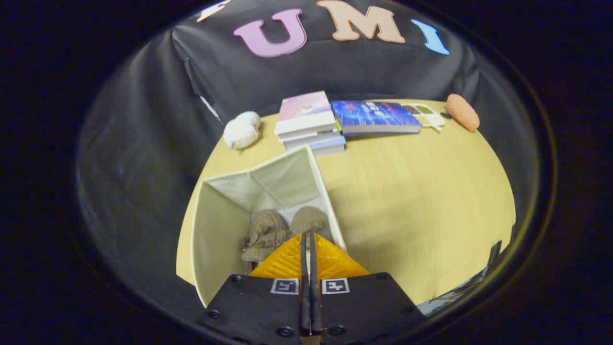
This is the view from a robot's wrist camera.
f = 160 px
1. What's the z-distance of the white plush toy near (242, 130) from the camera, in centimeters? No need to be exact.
47
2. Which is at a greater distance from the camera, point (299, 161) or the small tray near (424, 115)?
small tray near (424, 115)
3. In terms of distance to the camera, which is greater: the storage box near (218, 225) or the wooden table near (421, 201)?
wooden table
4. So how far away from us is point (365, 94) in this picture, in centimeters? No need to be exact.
65
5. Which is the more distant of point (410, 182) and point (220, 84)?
point (220, 84)
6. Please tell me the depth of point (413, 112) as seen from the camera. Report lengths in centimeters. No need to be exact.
45
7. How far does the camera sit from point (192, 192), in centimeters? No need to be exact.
58
